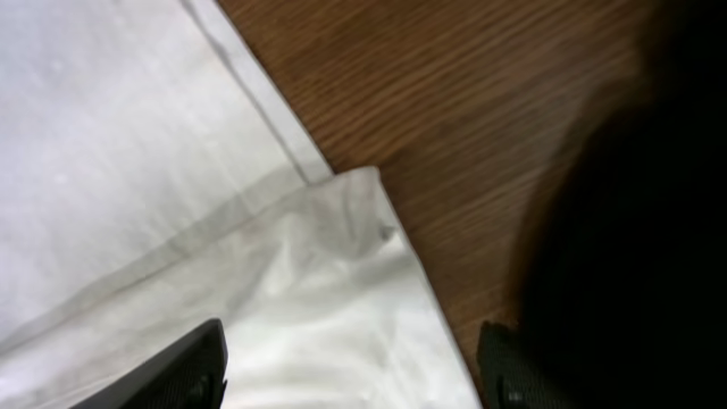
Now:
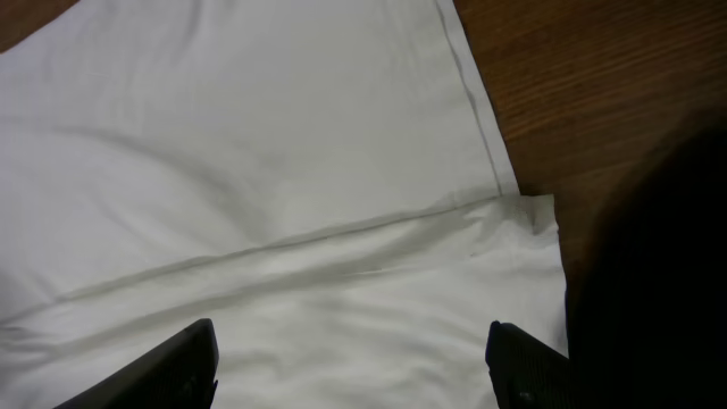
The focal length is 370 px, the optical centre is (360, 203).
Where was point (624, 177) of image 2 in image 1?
[532, 193]
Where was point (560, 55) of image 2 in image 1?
[411, 39]
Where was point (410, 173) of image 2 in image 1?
[245, 246]
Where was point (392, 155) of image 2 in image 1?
[212, 225]
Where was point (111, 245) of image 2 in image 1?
out of view
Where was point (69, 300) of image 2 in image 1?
out of view
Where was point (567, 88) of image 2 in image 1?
[432, 84]
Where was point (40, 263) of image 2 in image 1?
out of view
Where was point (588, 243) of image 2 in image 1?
[508, 290]
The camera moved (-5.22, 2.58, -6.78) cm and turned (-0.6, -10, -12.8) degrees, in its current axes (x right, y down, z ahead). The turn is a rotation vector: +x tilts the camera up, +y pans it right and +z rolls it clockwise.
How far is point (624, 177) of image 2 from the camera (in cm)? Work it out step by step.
In image 1: (532, 193)
Lens distortion: small
Corrected for the turn = (532, 193) rotated by (0.6, 10, 12.8) degrees = (616, 238)
Shift in y = 238 - 177 = 61 px
Pixels from centre = 238 - 203 = 35 px
Depth = (focal length * move down - pixels from centre * move ahead) / shift = (370 * 2.58 - 35 * (-6.78)) / 61 = (954.6 - (-237.3)) / 61 = 1191.9 / 61 = 19.5 cm
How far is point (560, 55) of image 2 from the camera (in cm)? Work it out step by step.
In image 1: (411, 39)
Lens distortion: small
Corrected for the turn = (411, 39) rotated by (0.6, 10, 12.8) degrees = (517, 50)
Shift in x = 517 - 560 = -43 px
Pixels from centre = 517 - 360 = 157 px
Depth = (focal length * move right - pixels from centre * move ahead) / shift = (370 * (-5.22) - 157 * (-6.78)) / (-43) = (-1931.4 - (-1064.46)) / (-43) = -866.94 / (-43) = 20.2 cm
